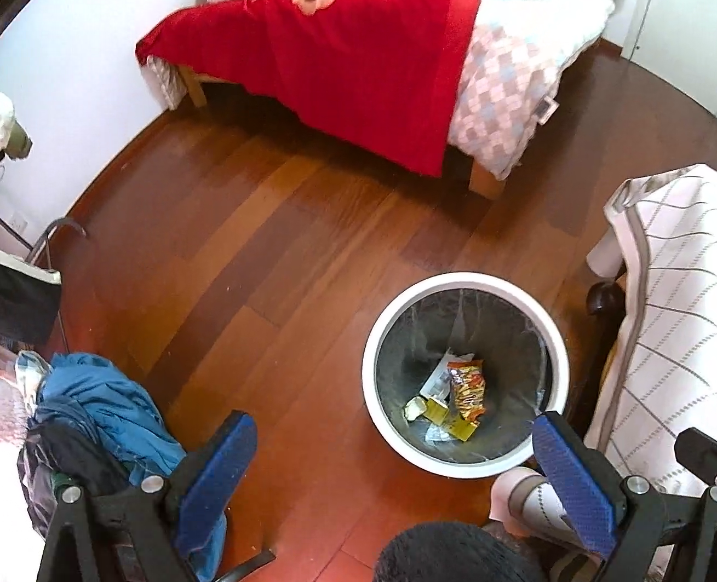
Is there a wooden bed in view?
Yes.
Where in the image do you see the wooden floor, and how far from the camera (in cm)?
(258, 228), 85.4 cm
Is a yellow packet visible?
Yes.
